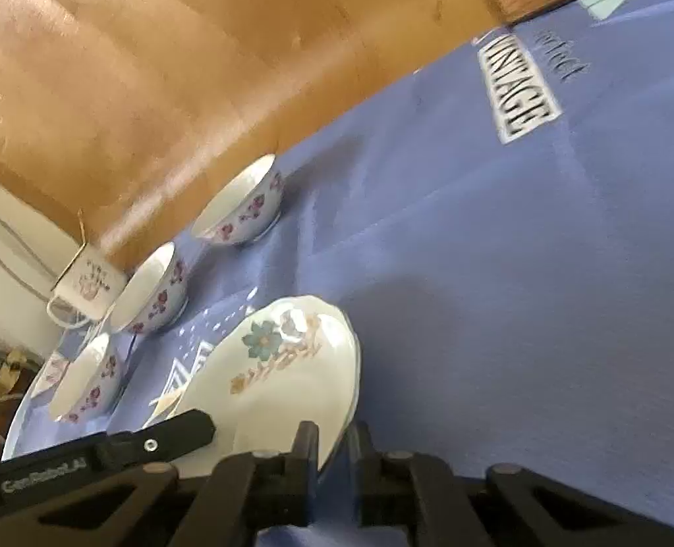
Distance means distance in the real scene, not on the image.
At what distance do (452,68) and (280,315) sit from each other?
27.3cm

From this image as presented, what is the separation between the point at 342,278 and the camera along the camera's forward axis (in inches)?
10.42

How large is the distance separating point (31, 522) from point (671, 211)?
0.197 m

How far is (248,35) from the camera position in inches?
19.44

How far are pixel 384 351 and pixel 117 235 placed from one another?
2.115ft

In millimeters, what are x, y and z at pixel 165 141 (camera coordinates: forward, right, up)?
(611, -225, 178)

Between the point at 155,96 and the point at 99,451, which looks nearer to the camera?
the point at 99,451

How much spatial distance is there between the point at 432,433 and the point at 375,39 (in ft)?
1.411

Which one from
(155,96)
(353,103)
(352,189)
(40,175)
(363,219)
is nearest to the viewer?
(363,219)

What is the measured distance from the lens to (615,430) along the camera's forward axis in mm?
117

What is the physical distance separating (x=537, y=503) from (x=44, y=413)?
0.644 metres

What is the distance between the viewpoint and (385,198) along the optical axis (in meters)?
0.293

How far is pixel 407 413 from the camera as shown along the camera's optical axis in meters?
0.175

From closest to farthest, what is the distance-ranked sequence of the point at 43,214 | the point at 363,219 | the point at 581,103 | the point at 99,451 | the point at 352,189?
the point at 99,451, the point at 581,103, the point at 363,219, the point at 352,189, the point at 43,214

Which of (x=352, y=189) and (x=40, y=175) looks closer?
(x=352, y=189)

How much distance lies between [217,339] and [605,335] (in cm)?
25.2

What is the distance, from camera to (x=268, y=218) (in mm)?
382

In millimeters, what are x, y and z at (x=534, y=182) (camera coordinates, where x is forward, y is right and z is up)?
(207, 89, 42)

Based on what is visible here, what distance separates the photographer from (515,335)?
0.539 ft

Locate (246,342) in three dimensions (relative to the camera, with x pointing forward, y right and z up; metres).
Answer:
(0.220, -0.041, -0.031)

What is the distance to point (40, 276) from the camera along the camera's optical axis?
32.71 inches

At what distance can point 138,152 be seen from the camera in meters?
0.629

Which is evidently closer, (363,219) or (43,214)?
(363,219)
